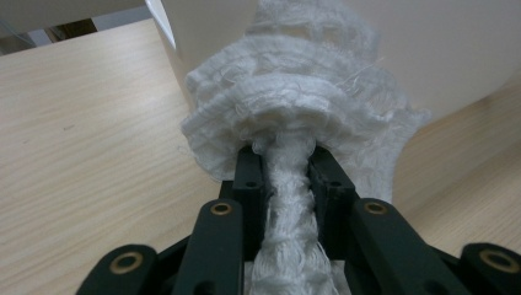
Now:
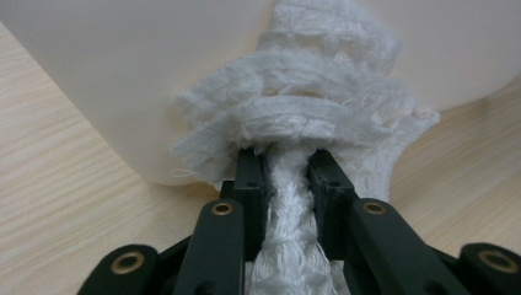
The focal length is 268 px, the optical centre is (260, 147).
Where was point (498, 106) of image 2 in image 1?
[490, 102]
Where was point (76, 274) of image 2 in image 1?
[173, 221]
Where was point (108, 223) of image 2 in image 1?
[191, 186]
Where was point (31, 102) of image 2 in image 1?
[109, 103]
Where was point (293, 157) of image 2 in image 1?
moved
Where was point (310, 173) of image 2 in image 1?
on the gripper
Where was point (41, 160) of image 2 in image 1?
[127, 144]
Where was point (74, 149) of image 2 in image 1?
[152, 136]
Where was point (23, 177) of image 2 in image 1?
[116, 156]
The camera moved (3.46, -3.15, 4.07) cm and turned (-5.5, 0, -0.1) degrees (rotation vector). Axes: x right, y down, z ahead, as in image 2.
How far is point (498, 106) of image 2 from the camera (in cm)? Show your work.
Same point in image 1: (490, 102)
Lens distortion: small
Without the rotation = (490, 102) rotated by (5.5, 0, 0.1) degrees = (495, 75)
Shift in y = 75 − 106 = -31 px
Pixels from centre = 75 − 147 = -72 px
Depth = (focal length × move down − pixels from centre × move ahead) ÷ shift = (268 × (-3.15) − (-72) × 4.07) ÷ (-31) = (-844.2 − (-293.04)) ÷ (-31) = -551.16 ÷ (-31) = 17.8 cm
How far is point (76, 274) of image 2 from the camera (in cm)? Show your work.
Same point in image 1: (173, 221)
Lens distortion: small
Without the rotation = (173, 221) rotated by (5.5, 0, 0.1) degrees = (175, 194)
Shift in x = 175 − 76 = 99 px
Pixels from centre = 175 − 260 = -85 px
Depth = (focal length × move right − pixels from centre × move ahead) ÷ shift = (268 × 3.46 − (-85) × 4.07) ÷ 99 = (927.28 − (-345.95)) ÷ 99 = 1273.23 ÷ 99 = 12.9 cm
